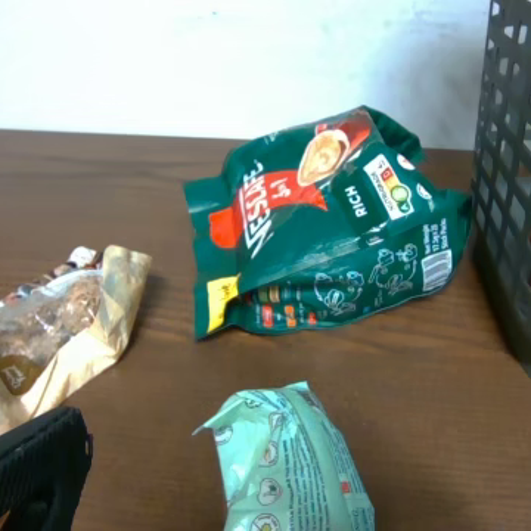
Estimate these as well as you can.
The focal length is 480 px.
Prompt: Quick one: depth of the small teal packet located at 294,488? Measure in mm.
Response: 201

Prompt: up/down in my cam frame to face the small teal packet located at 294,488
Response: down

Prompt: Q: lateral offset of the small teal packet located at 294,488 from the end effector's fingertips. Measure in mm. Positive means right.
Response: -10

